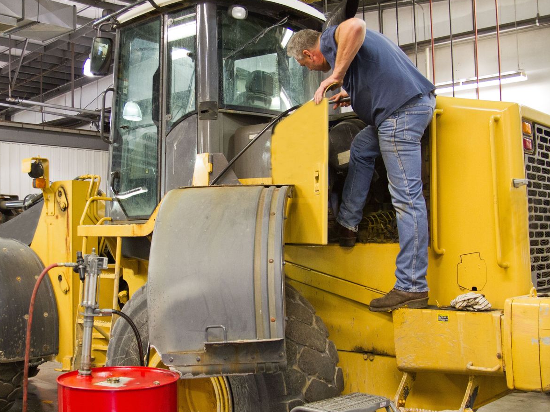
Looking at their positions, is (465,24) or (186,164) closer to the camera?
(186,164)

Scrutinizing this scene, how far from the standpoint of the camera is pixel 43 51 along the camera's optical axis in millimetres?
16254

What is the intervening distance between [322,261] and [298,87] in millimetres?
1272

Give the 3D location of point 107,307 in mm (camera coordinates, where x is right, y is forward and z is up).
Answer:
(-1150, 4610, -700)

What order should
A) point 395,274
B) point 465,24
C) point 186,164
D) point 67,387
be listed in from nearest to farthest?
point 67,387, point 395,274, point 186,164, point 465,24

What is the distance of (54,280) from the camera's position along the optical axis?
4.90 meters

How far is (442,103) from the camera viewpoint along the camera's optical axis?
336cm

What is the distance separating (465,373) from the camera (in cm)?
290

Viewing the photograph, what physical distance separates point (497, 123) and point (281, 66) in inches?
59.5

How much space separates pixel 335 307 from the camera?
3.51 metres

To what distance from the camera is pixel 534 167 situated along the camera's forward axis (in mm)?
3317

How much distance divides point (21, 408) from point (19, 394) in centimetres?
64

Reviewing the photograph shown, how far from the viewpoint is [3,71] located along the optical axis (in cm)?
1786

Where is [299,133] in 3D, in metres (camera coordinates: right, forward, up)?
(0.12, 3.30, 0.35)

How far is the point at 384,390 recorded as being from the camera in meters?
3.35

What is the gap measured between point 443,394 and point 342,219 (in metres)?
0.96

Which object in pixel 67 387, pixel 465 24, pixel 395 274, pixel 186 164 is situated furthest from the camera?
pixel 465 24

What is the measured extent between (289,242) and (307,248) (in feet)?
1.21

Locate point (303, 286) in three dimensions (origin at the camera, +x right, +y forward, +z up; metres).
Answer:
(0.15, 3.62, -0.43)

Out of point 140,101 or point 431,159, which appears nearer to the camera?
point 431,159

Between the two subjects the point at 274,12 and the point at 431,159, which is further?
the point at 274,12

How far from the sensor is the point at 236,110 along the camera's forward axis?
393 cm

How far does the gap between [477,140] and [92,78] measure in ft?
55.3
